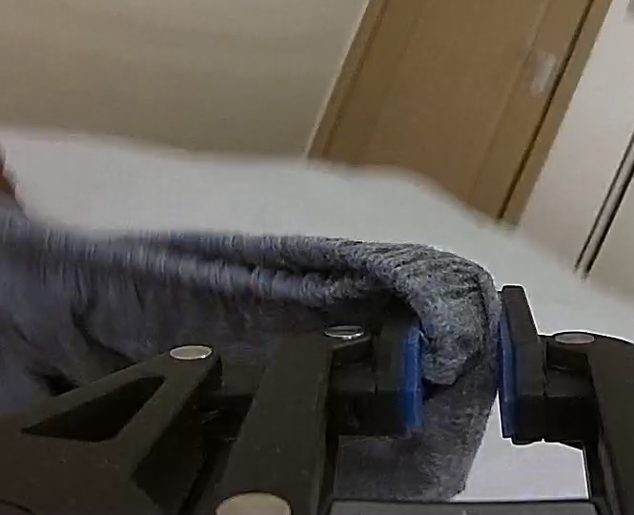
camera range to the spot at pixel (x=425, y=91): 2761 millimeters
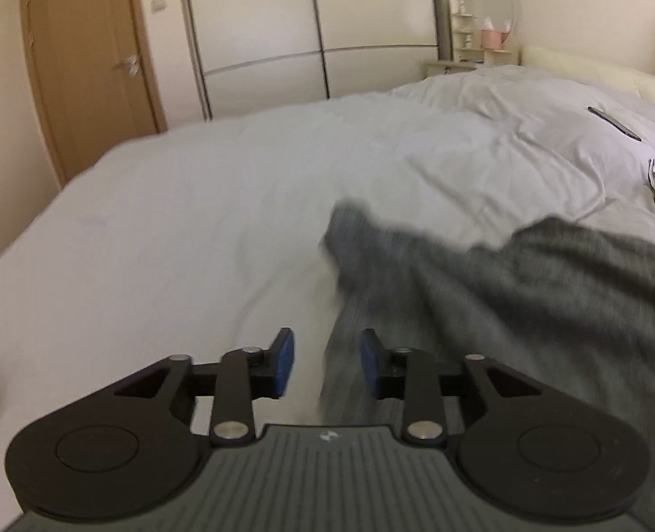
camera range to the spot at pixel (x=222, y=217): 430 millimeters
